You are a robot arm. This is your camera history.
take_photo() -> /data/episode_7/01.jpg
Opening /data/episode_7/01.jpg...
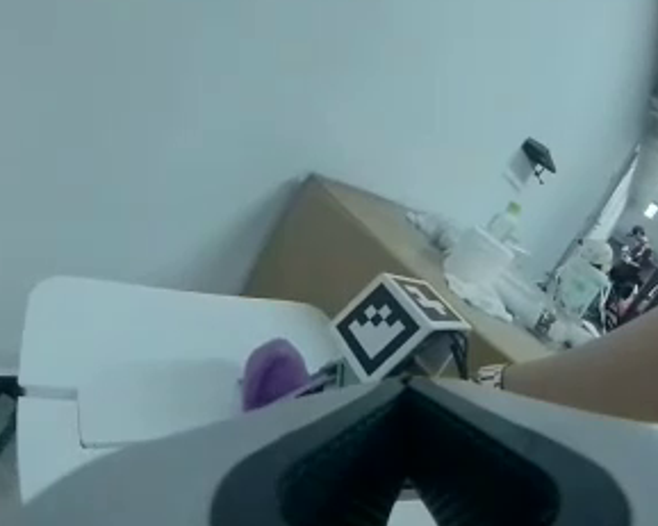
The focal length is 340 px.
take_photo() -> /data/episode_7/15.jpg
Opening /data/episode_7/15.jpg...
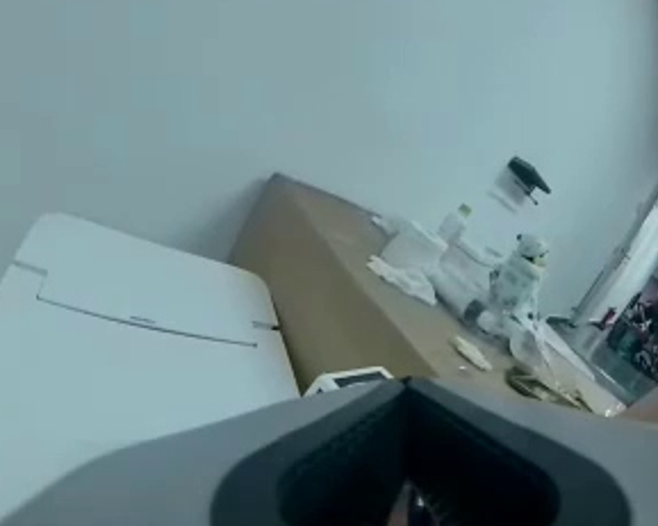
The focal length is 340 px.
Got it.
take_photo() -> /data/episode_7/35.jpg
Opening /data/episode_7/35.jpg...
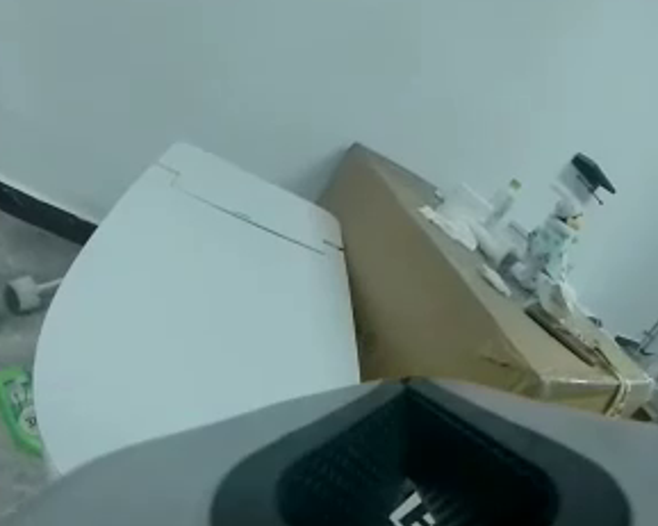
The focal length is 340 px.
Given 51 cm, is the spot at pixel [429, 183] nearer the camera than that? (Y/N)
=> N.
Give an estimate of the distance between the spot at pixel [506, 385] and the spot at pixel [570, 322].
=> Roughly 38.5 cm.
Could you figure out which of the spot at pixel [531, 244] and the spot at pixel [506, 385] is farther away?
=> The spot at pixel [531, 244].
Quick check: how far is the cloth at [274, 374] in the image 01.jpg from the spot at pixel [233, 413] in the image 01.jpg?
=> Roughly 6.3 cm.
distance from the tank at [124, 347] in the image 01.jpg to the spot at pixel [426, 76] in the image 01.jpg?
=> Roughly 73.7 cm.
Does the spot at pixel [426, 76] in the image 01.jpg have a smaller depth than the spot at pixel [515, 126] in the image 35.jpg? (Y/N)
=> Y.
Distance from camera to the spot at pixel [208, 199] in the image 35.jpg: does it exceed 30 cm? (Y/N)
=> Y.
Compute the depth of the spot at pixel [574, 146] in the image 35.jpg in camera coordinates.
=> Roughly 111.8 cm.
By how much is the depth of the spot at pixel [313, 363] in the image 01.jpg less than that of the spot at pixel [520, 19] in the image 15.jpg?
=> 35.4 cm.
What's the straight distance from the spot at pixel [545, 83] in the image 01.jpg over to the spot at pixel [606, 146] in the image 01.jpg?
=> Roughly 160.6 cm.
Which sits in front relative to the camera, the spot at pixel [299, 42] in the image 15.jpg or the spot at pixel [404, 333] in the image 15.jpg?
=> The spot at pixel [404, 333] in the image 15.jpg.
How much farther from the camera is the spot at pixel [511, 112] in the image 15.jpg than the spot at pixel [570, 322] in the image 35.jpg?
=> 44.6 cm.
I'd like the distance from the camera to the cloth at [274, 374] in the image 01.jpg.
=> Roughly 33.8 cm.
